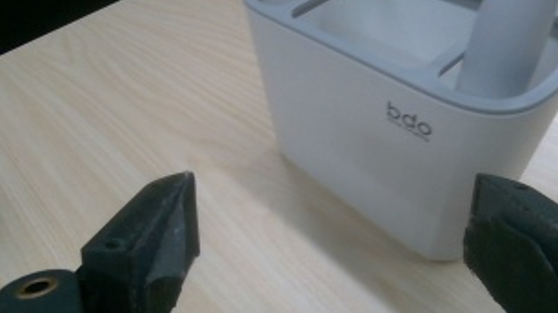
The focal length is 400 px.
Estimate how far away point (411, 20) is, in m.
0.22
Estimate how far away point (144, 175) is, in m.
0.28
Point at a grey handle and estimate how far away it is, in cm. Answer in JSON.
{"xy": [511, 24], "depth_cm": 12.2}
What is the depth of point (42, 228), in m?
0.26
